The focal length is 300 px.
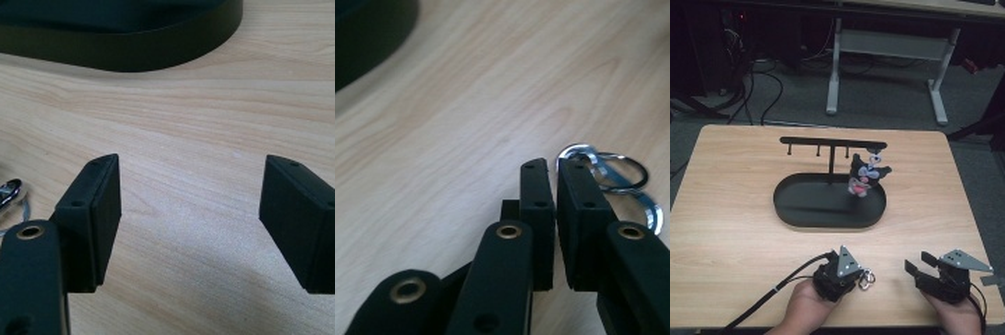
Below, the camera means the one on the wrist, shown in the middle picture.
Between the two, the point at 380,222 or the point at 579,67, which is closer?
the point at 380,222

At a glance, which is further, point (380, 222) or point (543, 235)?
point (380, 222)

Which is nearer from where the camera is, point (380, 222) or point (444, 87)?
point (380, 222)

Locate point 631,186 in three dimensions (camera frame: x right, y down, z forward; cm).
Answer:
(5.2, 0.8, 11.9)

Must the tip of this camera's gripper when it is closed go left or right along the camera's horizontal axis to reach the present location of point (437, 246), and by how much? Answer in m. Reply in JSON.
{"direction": "left", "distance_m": 0.041}

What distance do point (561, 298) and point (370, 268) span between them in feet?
0.220

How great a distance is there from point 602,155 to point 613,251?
0.237 feet

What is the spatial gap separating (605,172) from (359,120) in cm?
11.2

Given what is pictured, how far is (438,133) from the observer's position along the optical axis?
0.140m

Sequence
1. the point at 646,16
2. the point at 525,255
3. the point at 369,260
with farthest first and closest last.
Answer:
the point at 646,16, the point at 369,260, the point at 525,255

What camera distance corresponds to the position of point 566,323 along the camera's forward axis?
0.317 feet

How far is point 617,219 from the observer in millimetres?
73

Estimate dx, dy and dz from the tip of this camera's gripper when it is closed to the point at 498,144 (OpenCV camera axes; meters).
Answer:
(-0.018, -0.018, 0.023)

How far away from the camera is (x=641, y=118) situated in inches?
5.58

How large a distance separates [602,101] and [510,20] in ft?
0.268

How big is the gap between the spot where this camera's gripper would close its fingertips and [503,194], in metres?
0.019

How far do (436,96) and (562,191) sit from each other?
0.302 feet

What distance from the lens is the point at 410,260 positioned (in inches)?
4.31

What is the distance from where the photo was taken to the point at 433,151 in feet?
0.441

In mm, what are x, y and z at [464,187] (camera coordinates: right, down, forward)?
(-15, 8, 124)

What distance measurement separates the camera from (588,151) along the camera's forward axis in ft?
0.411

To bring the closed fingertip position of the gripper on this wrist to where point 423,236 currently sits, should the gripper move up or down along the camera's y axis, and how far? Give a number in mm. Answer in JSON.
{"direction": "down", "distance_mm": 18}

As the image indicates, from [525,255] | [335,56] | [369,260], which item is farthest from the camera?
[335,56]

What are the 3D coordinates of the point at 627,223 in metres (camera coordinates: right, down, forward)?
(0.030, 0.013, 0.070)

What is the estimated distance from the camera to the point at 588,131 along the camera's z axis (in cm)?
13.8

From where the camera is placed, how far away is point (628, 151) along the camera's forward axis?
13.2 cm

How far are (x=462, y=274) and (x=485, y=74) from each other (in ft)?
0.386
